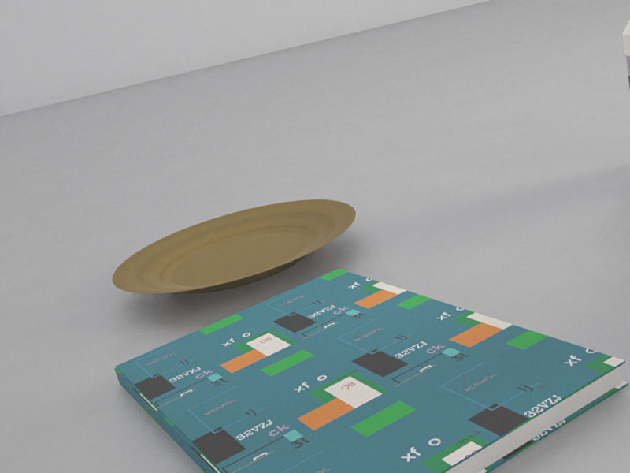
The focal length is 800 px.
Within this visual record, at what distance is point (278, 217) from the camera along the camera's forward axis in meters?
0.675

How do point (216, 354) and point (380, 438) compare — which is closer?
point (380, 438)

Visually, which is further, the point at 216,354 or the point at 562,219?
the point at 562,219

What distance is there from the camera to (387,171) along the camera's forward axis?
78.7 cm

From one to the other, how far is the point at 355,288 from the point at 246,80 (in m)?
1.915

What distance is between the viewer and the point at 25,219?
3.391 ft

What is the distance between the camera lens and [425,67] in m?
1.539

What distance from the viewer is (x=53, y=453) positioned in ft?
1.283

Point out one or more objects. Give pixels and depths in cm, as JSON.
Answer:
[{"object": "book", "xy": [364, 384], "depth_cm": 35.6}, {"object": "plate", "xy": [234, 248], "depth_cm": 64.4}]

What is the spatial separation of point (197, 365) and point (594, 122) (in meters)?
0.510

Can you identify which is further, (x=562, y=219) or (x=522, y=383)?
(x=562, y=219)

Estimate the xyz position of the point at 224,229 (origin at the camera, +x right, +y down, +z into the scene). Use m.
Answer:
(-0.078, -0.006, 0.683)

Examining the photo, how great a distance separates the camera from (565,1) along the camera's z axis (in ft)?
7.237

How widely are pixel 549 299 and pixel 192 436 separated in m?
0.197

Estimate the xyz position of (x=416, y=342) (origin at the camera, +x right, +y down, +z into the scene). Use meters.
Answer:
(0.049, 0.051, 0.383)

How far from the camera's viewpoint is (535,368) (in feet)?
1.090

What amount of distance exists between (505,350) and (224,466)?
0.132 metres

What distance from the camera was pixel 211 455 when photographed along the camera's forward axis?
0.330 meters
